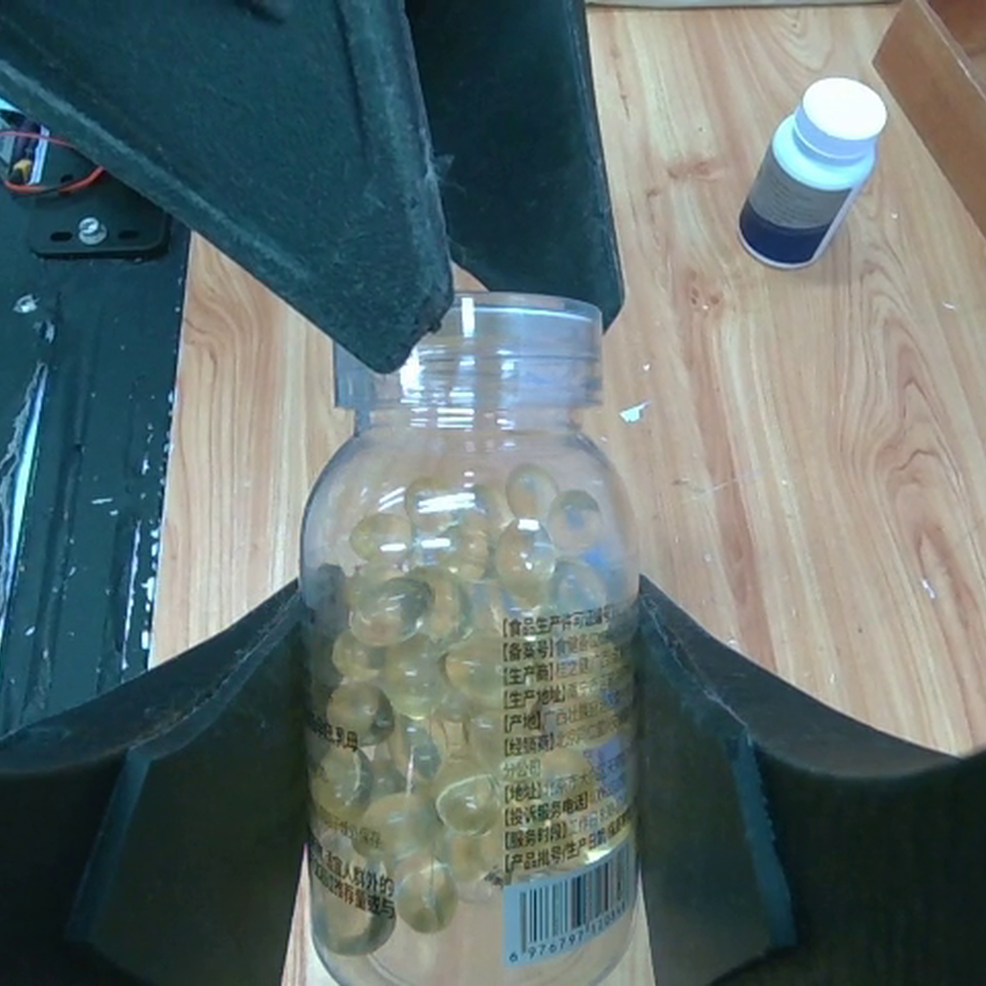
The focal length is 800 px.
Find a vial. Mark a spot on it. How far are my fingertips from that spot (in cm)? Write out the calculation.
Where the fingertips would meet: at (476, 593), depth ≈ 14.9 cm
Vial: at (816, 169), depth ≈ 37.7 cm
Forward = object depth − fingertip depth = 37.7 − 14.9 = 22.8 cm
Right of the fingertips ≈ 15.1 cm
Down from the fingertips ≈ -17.1 cm
Distance = √(forward² + right² + down²) = √(22.8² + 15.1² + (-17.1)²) = 32.3 cm
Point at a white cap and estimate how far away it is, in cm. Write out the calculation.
Location: (839, 114)
Edge pixels: (804, 99), (877, 136)
Span in pixels = √((877 − 804)² + (136 − 99)²) = 82 px
Real span ≈ 3.7 cm
Depth = focal length × real span ÷ span in pixels = 800 × 3.7 ÷ 82 = 36.1 cm
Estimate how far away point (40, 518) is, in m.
0.362
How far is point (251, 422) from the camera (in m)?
0.387
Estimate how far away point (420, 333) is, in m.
0.085
